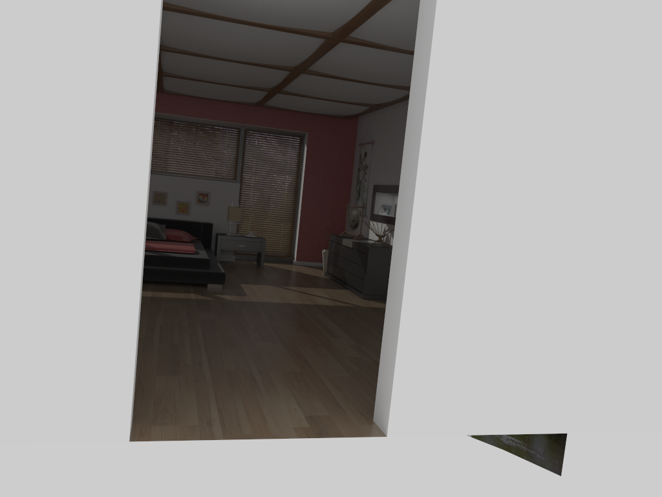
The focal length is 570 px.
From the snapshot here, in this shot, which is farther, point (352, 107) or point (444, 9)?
point (352, 107)

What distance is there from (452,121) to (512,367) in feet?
4.23

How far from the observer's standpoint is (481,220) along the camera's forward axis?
2.82m

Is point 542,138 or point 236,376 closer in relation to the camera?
point 542,138

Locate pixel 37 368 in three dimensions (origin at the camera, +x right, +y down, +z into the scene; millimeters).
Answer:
(-1205, 493, 2355)

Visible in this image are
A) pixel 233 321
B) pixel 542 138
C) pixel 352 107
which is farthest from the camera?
pixel 352 107

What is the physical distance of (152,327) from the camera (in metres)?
4.44

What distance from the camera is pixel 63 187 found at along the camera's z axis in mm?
2304

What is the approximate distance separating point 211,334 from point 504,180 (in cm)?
258

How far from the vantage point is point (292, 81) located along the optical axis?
6.34m

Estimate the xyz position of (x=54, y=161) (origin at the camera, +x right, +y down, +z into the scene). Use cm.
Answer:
(-110, -35, 228)

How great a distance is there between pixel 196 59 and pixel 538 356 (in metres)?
4.39

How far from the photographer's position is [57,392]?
2386mm

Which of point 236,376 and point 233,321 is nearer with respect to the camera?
point 236,376

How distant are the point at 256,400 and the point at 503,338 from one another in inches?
53.3

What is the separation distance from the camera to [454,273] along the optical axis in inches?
111

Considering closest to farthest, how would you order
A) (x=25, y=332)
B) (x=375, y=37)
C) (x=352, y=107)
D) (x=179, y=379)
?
(x=25, y=332)
(x=179, y=379)
(x=375, y=37)
(x=352, y=107)

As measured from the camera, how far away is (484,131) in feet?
9.09

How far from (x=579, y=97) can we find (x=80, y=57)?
233cm

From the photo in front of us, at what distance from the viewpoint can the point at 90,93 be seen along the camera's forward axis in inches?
90.2

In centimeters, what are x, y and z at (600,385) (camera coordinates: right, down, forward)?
(147, 75, 313)

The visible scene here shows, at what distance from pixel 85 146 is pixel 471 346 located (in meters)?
2.01

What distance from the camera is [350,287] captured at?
7.14 metres
